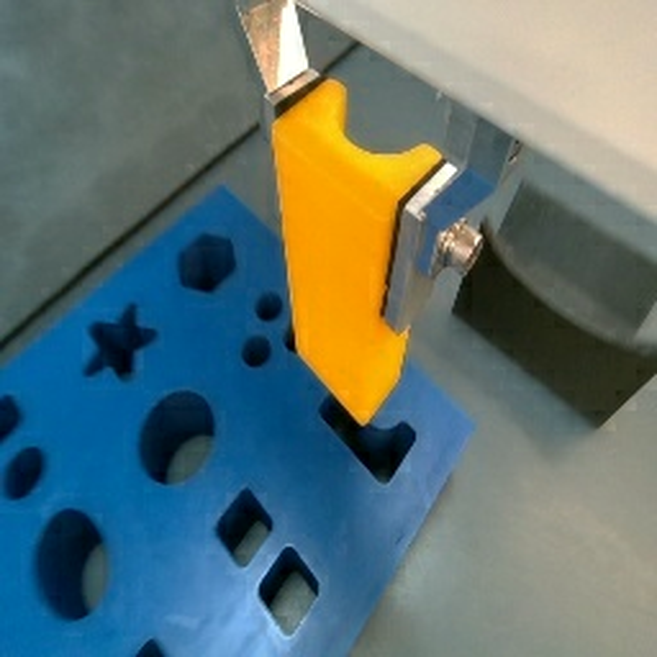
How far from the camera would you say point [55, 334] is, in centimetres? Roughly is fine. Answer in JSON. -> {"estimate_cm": 25}
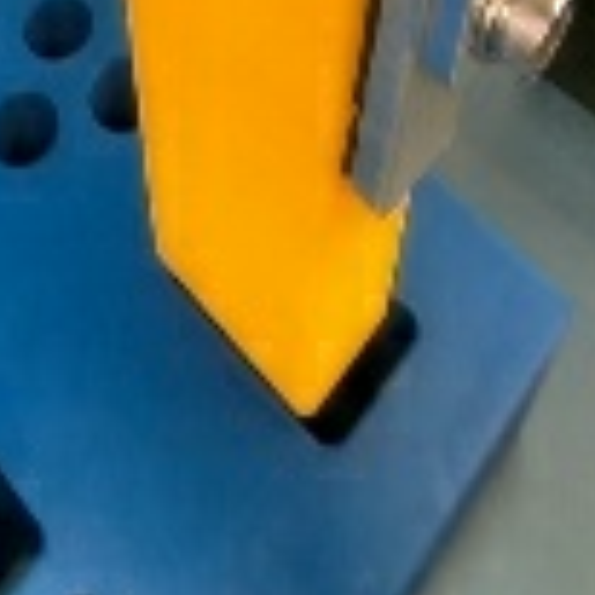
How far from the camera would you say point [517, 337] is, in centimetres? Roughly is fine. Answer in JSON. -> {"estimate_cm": 20}
